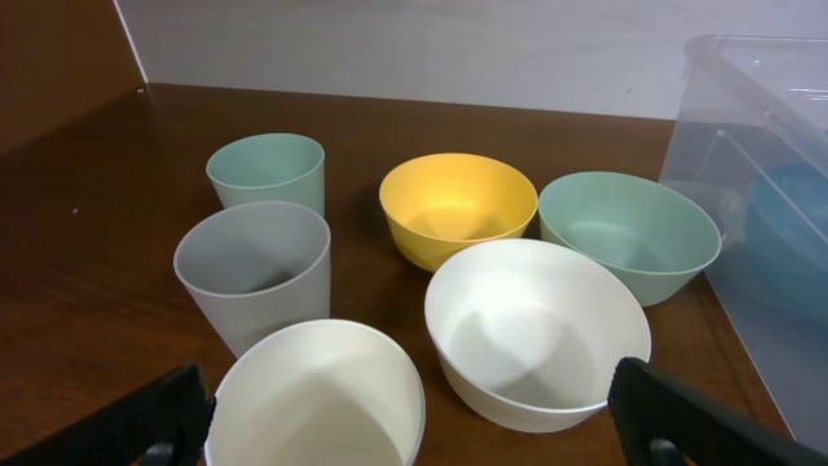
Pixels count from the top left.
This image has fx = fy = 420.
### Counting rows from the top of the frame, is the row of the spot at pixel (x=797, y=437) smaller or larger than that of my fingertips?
larger

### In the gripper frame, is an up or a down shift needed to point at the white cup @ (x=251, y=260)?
down

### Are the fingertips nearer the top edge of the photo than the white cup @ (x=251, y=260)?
no

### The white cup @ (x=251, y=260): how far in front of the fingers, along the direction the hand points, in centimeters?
15.4 cm

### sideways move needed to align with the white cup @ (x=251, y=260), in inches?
left by 4.0 in

